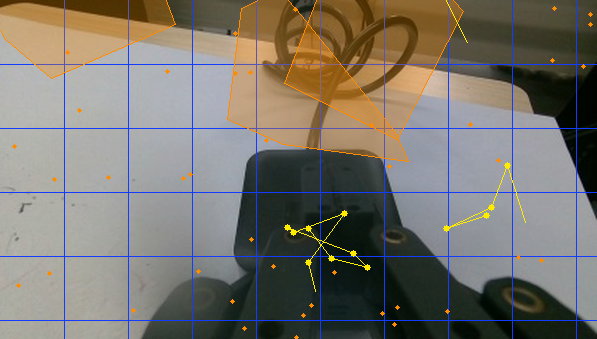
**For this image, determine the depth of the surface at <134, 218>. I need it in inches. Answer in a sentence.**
That's 7.1 in.

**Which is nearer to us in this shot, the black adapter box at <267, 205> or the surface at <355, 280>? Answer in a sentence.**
It looks like the surface at <355, 280> is nearer.

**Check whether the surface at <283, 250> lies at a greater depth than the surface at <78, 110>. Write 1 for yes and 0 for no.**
0

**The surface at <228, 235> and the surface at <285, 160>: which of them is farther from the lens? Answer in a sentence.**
That's the surface at <228, 235>.

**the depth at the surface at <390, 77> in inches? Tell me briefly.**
Roughly 10.2 in from the viewpoint.

